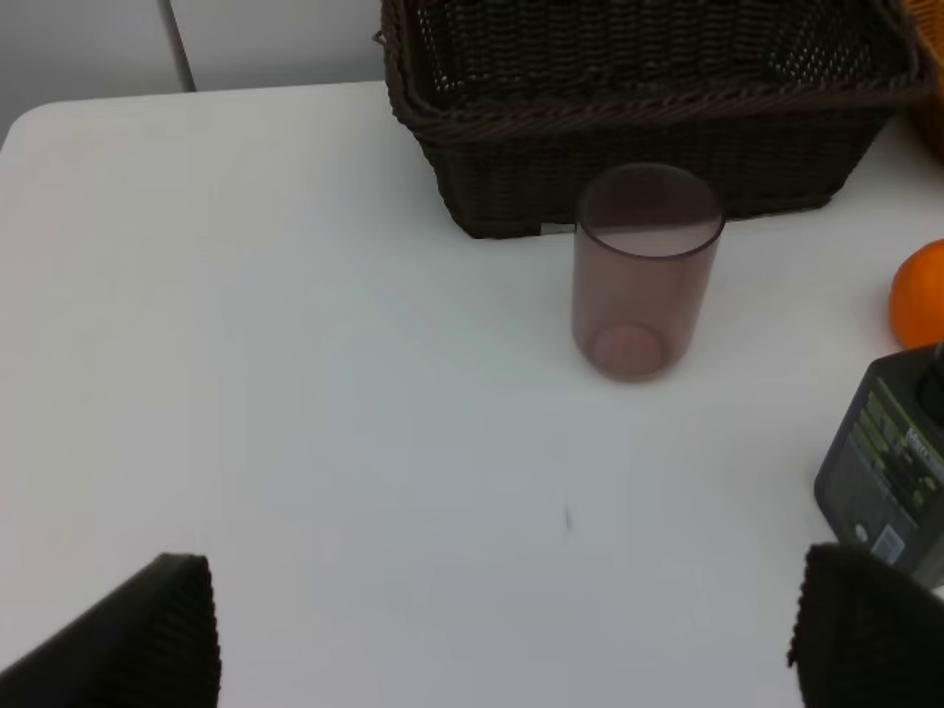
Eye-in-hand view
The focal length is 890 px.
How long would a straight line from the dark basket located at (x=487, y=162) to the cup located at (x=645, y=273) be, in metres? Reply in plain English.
Straight line: 0.132 m.
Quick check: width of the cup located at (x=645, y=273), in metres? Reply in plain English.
0.064 m, roughly.
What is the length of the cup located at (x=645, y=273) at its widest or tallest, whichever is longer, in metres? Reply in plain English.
Maybe 0.114 m.
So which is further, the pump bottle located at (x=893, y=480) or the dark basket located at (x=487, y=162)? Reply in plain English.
The dark basket lies farther out.
